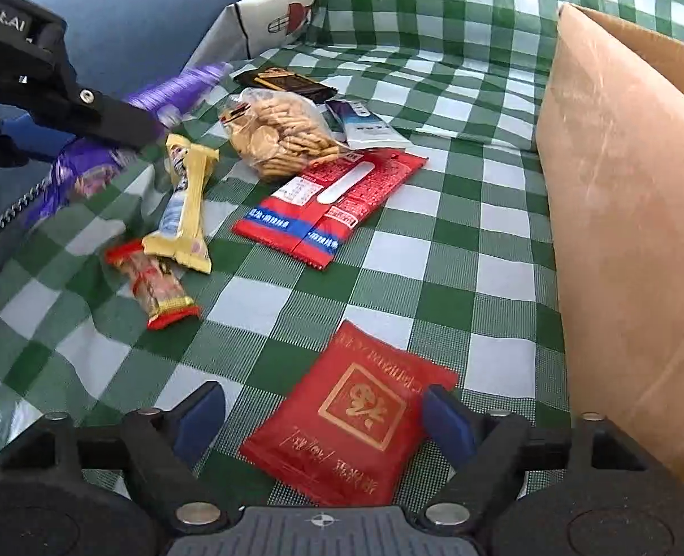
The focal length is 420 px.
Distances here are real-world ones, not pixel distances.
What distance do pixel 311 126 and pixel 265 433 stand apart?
0.20 metres

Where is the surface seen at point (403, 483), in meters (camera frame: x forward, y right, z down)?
(0.130, 0.022, 0.069)

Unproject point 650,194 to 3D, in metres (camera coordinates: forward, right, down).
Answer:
(0.115, 0.107, -0.030)

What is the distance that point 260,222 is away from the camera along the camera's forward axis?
244 millimetres

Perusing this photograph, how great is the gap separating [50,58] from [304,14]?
0.47m

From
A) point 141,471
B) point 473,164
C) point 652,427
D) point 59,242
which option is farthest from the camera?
point 473,164

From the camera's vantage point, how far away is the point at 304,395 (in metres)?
0.14

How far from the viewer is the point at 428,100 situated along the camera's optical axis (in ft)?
1.23

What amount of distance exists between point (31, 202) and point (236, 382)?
7.75 inches

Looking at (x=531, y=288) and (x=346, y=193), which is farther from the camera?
(x=346, y=193)

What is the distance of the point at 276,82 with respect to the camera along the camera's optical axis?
37.6cm

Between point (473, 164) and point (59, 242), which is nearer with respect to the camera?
point (59, 242)

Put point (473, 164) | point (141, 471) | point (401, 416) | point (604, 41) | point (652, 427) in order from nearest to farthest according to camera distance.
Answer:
point (141, 471)
point (652, 427)
point (401, 416)
point (604, 41)
point (473, 164)

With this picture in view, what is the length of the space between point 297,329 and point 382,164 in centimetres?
14.5

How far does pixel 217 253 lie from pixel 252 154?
7.3cm

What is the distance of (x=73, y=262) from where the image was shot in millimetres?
205

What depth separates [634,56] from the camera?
127 mm

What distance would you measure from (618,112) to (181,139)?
26.3 centimetres

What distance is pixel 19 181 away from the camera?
0.697 feet

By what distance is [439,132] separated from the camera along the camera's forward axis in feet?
1.12

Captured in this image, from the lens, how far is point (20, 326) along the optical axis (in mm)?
170

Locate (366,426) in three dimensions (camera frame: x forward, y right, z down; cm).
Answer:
(13.3, 0.8, 4.9)

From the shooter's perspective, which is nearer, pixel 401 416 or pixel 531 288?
pixel 401 416
